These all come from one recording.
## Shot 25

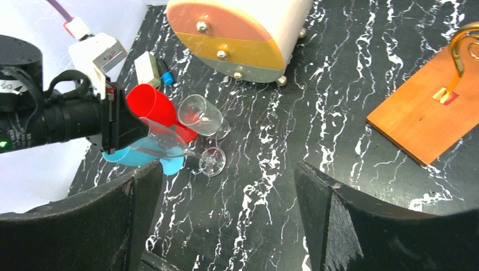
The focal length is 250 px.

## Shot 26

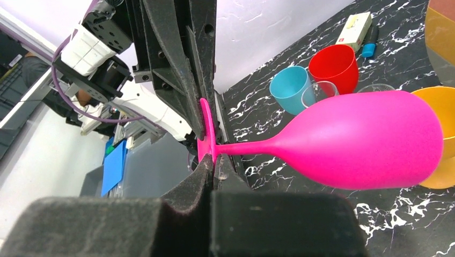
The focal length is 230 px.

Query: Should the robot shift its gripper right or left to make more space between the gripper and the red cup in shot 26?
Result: left
